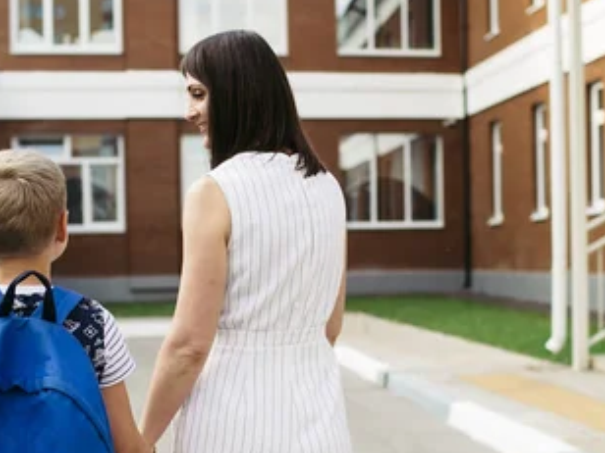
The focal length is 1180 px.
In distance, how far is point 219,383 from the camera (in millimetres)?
2463

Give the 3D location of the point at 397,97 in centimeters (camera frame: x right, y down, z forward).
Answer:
(224, -305, 2784)

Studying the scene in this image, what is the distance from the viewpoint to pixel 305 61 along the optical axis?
27.7m

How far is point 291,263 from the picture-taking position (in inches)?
97.3

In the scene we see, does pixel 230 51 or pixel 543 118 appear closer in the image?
pixel 230 51

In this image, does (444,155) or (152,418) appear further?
(444,155)

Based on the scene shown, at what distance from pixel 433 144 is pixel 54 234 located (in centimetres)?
2599

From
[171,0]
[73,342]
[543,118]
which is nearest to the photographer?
[73,342]

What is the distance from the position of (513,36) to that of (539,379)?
14.4 meters

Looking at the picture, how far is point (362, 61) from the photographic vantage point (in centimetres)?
2787

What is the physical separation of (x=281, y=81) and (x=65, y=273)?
24701 millimetres

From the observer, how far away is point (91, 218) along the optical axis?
26801 mm

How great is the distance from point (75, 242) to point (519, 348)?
15.0 metres

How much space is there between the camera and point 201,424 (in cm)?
246

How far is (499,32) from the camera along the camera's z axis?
83.0ft

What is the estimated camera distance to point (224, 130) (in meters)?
2.58

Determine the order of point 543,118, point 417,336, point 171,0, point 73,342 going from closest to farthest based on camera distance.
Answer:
point 73,342 < point 417,336 < point 543,118 < point 171,0

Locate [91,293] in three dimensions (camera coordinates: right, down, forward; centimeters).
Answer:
(-475, 151, 2656)

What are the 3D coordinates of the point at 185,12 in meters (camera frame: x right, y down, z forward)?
(-2.69, -4.93, 27.52)

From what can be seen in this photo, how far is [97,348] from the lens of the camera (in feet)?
7.85

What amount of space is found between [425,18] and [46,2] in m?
8.81

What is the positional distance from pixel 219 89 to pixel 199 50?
0.10m

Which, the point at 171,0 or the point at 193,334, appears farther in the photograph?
the point at 171,0
